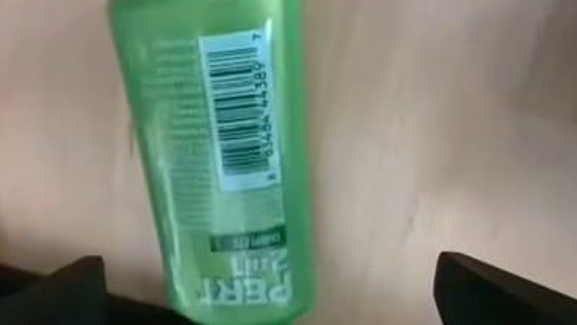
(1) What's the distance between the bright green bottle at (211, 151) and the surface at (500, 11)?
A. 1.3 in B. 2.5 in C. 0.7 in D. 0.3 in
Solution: B
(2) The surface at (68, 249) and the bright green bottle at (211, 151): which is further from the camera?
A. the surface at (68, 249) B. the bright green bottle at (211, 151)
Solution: A
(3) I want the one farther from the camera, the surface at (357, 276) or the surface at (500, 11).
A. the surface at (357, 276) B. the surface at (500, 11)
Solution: A
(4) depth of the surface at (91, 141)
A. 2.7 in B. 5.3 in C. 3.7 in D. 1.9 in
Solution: B
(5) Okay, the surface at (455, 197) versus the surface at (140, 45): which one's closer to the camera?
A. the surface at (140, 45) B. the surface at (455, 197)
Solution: A
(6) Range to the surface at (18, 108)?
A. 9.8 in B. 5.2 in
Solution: B
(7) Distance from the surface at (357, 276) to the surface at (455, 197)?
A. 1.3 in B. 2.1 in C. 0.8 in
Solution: A
